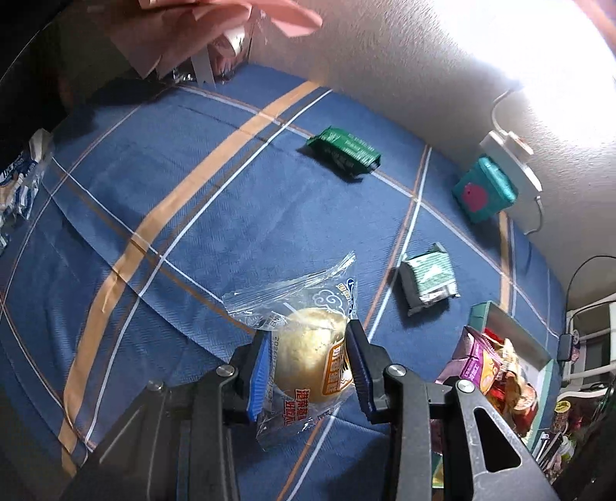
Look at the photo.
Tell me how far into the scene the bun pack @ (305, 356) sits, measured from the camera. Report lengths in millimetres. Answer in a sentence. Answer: From where the picture was taken, the bun pack @ (305, 356) is about 103 millimetres away.
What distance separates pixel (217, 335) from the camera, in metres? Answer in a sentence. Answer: Seen from the camera, pixel (217, 335) lies at a depth of 0.177 metres.
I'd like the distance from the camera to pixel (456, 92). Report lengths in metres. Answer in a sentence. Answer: The camera sees pixel (456, 92) at a depth of 0.256 metres.
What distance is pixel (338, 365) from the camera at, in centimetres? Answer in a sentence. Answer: The camera is separated from pixel (338, 365) by 10.5 centimetres.
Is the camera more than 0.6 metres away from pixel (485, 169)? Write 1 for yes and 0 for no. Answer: 0
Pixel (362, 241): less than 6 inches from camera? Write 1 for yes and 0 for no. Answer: 0
